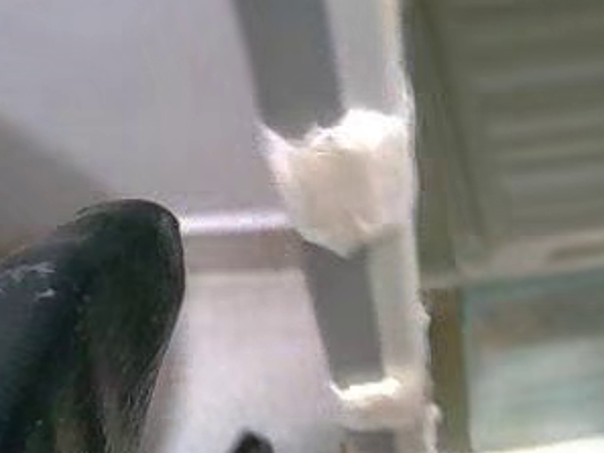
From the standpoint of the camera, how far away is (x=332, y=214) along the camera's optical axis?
0.712 feet

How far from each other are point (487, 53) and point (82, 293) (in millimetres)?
375

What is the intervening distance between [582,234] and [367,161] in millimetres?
195

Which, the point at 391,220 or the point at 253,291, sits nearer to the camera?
the point at 391,220

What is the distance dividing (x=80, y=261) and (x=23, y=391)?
17 mm

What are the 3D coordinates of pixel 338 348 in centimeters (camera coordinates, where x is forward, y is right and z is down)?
(27.3, 1.2, 4.0)

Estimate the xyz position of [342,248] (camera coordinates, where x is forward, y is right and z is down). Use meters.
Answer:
(0.230, 0.012, 0.006)

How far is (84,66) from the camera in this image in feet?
2.497

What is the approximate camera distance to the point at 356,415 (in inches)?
12.15

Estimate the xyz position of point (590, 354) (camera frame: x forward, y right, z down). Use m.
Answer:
(0.475, 0.171, 0.076)

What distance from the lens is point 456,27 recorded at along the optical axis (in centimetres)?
43.2

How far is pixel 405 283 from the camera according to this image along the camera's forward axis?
255 millimetres

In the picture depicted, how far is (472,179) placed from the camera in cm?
37.8

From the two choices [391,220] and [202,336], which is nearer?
[391,220]

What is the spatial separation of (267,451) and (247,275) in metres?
0.205

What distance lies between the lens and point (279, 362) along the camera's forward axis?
0.881 meters

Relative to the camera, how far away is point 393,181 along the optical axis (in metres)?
0.218

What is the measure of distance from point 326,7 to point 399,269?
102 mm

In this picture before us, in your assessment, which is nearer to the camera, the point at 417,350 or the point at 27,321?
the point at 27,321

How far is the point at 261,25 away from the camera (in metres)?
0.166

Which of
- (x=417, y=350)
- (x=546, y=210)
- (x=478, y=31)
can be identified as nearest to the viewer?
(x=417, y=350)

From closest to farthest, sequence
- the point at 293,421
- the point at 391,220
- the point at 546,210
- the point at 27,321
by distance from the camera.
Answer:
the point at 27,321 < the point at 391,220 < the point at 546,210 < the point at 293,421

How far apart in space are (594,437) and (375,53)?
1.435 ft
